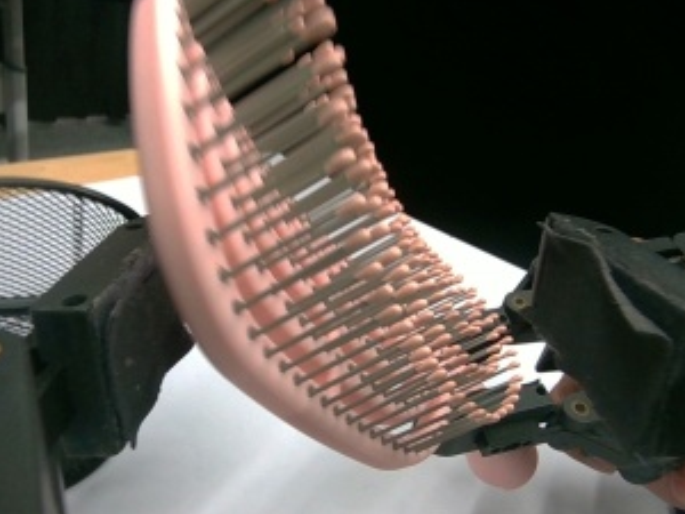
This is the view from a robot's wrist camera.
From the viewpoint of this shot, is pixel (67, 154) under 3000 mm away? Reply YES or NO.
YES
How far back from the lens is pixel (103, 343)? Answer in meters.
Maybe 0.068 m.
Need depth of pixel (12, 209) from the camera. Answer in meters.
Somewhere near 0.200 m.
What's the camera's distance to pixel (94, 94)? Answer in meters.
Maybe 2.260 m.
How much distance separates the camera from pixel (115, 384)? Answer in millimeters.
Maybe 71 mm.
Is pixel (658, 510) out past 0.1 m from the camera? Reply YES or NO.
YES
